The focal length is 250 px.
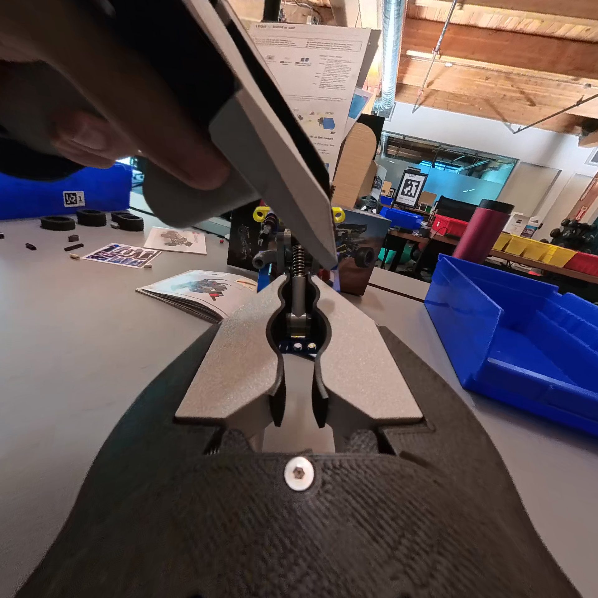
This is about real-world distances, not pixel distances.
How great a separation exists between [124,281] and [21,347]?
0.461 feet

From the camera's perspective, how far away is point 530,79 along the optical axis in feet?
15.077

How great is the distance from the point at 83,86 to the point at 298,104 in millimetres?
588

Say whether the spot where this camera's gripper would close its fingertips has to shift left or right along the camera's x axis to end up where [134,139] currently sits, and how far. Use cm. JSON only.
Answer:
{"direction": "left", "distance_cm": 4.9}

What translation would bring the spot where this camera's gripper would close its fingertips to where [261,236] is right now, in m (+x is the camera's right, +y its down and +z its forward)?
(-0.022, -0.022, -0.005)

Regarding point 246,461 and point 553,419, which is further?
point 553,419

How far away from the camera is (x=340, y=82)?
0.524m

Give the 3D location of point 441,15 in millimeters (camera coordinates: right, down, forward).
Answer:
(2143, -4260, 3773)

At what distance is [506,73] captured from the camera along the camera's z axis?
4.645 meters

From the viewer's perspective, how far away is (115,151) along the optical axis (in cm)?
9.6

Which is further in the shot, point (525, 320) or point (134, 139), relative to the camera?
point (525, 320)

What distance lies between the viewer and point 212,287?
33.2 centimetres

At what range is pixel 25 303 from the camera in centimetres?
24.9

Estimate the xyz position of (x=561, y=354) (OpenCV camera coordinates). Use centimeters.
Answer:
(41.0, 8.7, 39.1)

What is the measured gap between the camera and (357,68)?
52.8 cm

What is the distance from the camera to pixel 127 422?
6.2cm

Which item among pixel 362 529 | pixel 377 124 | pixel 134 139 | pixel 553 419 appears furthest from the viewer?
pixel 377 124

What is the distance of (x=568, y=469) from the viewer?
22.2 cm

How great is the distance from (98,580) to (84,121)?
121 mm

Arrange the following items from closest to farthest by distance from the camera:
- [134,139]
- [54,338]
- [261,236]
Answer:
1. [134,139]
2. [261,236]
3. [54,338]

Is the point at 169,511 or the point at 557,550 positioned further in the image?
the point at 557,550

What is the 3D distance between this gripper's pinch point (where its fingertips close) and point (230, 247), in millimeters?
322

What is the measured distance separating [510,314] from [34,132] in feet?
2.137

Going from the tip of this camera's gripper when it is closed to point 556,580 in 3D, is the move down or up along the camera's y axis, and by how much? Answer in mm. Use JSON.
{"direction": "down", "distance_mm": 60}

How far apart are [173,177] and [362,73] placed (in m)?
0.635

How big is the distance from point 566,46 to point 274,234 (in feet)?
21.040

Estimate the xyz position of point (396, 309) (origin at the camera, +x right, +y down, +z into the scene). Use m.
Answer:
(0.177, 0.020, 0.456)
